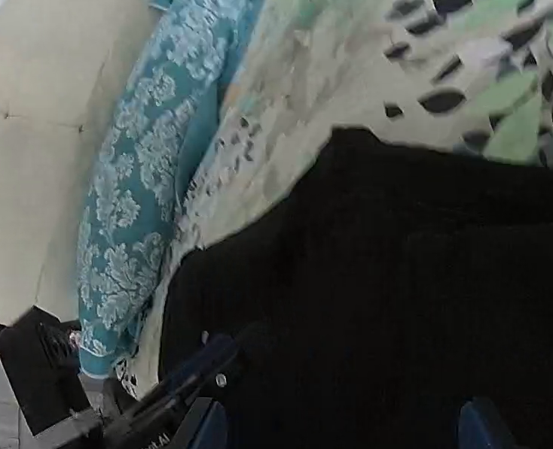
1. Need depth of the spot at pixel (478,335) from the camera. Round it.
approximately 16 centimetres
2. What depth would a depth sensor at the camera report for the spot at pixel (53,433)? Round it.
approximately 18 centimetres
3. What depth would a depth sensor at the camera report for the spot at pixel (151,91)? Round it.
approximately 78 centimetres
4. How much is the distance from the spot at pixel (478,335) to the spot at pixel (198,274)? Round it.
approximately 31 centimetres
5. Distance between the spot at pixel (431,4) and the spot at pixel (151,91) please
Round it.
approximately 58 centimetres
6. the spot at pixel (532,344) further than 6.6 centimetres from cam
yes
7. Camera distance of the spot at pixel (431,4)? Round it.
approximately 31 centimetres
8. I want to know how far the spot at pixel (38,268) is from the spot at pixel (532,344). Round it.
approximately 94 centimetres
